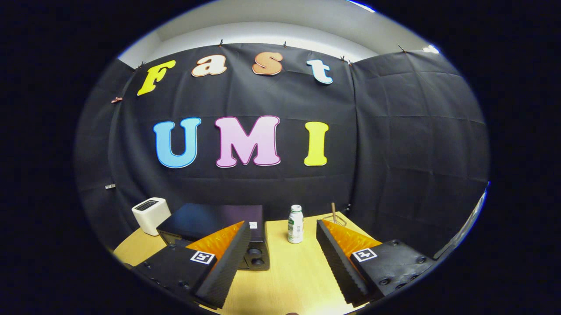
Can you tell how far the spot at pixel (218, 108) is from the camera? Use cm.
73.7 centimetres.

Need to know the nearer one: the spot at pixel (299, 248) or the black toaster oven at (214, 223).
The black toaster oven at (214, 223).

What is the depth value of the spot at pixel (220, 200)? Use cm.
78.8 centimetres.

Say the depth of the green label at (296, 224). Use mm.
476 millimetres.

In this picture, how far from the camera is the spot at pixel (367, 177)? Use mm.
973 millimetres.

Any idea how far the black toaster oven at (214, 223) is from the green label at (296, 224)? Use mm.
281 millimetres.

